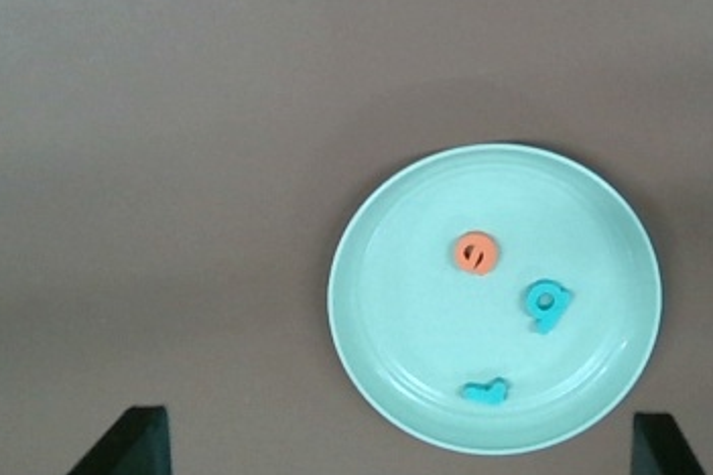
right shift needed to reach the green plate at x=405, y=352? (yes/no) No
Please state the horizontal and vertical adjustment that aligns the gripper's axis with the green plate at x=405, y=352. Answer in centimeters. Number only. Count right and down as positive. (-2.1, 11.0)
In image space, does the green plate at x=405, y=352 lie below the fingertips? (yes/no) No
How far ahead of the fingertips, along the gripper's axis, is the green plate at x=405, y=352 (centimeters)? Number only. 32.2
